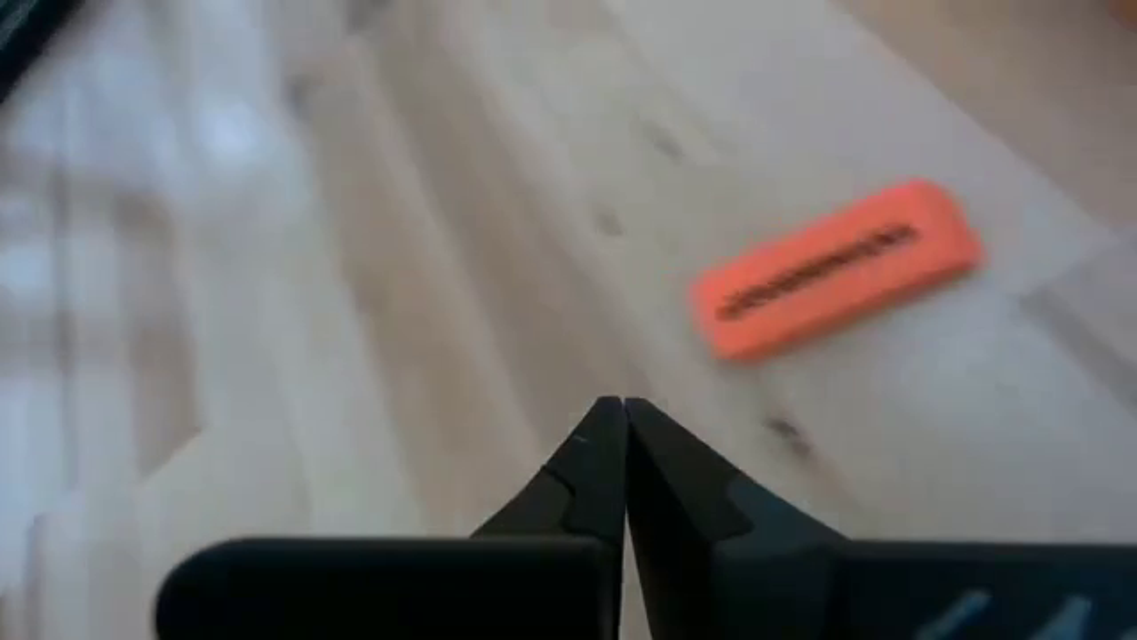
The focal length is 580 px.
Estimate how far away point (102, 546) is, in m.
0.245
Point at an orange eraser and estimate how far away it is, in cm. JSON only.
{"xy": [894, 246], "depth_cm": 12.9}
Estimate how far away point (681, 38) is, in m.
0.171
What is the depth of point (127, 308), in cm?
28.7
